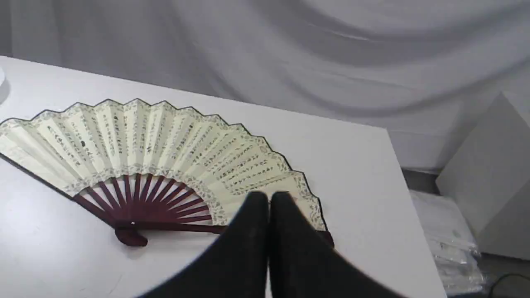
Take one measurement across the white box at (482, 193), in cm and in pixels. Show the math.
True size ≈ 57.1 cm
Edge pixels: (482, 116), (482, 251)
Size in the image = 251 - 116 = 135 px
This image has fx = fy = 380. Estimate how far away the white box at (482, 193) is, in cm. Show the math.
Depth = focal length · true size / size in the image = 380 · 57.1 / 135 = 160.7 cm
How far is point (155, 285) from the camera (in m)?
0.502
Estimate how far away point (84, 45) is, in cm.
150.0
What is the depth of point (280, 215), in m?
0.097
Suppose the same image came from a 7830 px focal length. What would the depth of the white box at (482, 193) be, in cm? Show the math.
Depth = focal length · true size / size in the image = 7830 · 57.1 / 135 = 3311.8 cm
